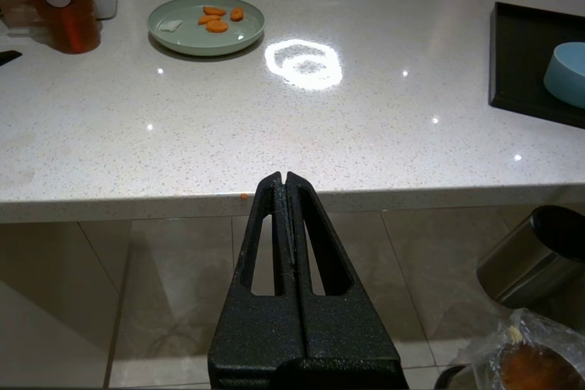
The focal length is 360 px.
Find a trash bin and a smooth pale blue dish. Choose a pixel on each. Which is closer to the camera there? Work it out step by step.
Trash bin: pixel (553, 246), depth ≈ 101.7 cm
Smooth pale blue dish: pixel (190, 40), depth ≈ 59.4 cm
Comparison: 59.4 < 101.7
Answer: smooth pale blue dish
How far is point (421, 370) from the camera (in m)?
1.084
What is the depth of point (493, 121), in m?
0.490
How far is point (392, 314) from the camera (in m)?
1.198
